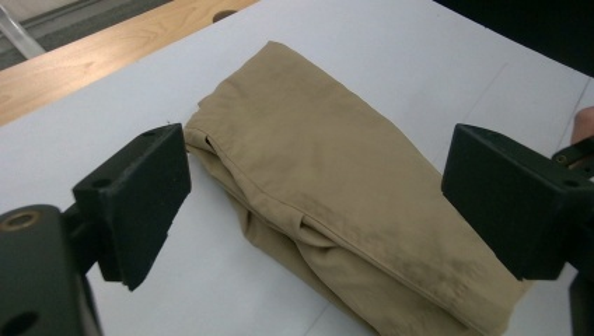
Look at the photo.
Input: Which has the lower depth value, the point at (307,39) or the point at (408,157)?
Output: The point at (408,157).
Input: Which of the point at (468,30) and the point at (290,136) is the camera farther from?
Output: The point at (468,30) is more distant.
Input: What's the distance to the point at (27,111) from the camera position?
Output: The camera is 30 cm from the point at (27,111).
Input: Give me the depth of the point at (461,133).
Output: The camera is 9 cm from the point at (461,133).
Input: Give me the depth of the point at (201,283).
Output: Close to 21 cm.
